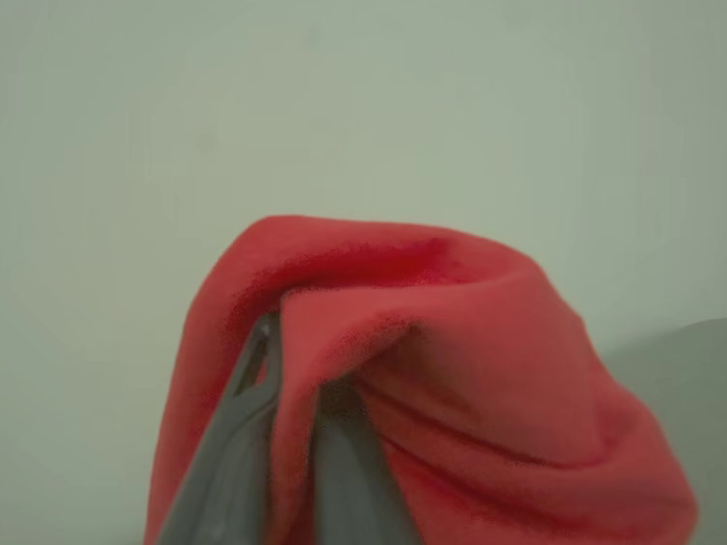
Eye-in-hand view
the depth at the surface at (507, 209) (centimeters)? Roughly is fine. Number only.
49
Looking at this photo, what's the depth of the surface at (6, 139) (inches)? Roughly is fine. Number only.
11
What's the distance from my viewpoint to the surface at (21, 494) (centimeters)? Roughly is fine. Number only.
32
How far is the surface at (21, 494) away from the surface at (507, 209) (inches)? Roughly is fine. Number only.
20
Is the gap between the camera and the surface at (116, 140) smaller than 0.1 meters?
No
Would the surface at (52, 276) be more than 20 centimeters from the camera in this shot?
Yes
